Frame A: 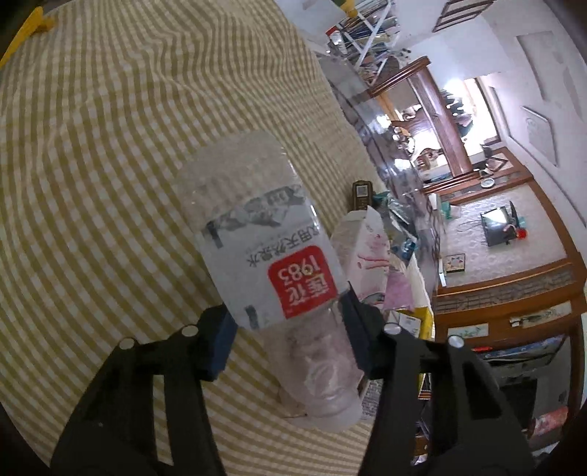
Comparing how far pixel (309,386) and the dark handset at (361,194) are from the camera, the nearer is pixel (309,386).
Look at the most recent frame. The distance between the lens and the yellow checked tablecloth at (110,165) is 9.2 cm.
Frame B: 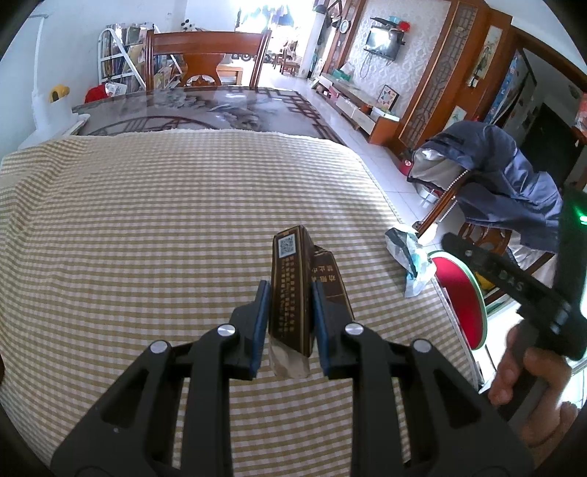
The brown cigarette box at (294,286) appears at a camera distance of 11.1 cm.
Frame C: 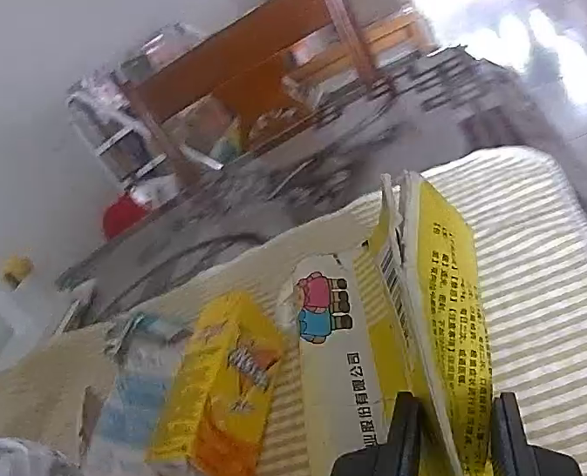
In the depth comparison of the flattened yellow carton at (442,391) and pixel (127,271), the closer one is the flattened yellow carton at (442,391).
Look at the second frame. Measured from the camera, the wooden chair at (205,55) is 51.9 cm away.
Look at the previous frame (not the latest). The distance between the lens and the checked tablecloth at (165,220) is 22.6 cm.
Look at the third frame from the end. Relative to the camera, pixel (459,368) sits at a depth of 5.0 cm.
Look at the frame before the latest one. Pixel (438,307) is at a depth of 23.2 cm.
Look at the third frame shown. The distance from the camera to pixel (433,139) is 50.9 cm.
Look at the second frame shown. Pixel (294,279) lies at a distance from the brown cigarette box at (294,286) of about 0.5 cm.
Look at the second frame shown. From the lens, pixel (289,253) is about 13.1 cm away.
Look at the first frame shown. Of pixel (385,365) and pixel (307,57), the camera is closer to pixel (385,365).
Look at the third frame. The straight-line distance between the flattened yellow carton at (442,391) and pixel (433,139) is 43.8 cm.
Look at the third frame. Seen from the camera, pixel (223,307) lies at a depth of 35.9 cm.
